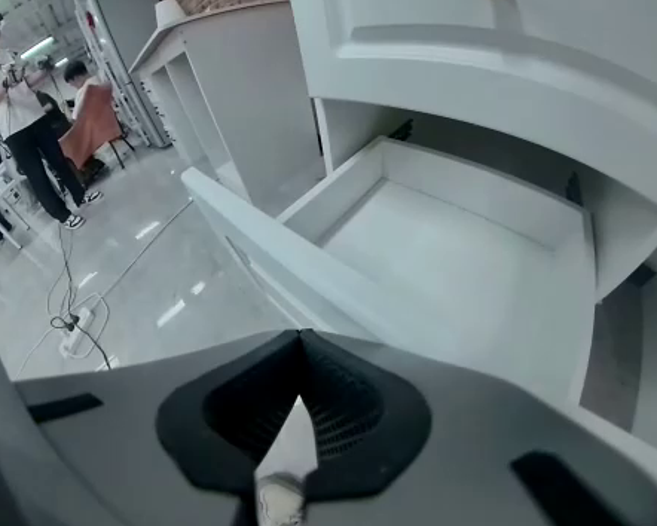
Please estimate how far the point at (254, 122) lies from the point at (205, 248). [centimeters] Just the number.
53.8
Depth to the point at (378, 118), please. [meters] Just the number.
0.345
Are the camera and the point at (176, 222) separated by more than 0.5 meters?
Yes.
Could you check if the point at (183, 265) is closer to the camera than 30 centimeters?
No.
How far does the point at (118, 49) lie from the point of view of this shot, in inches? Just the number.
30.9
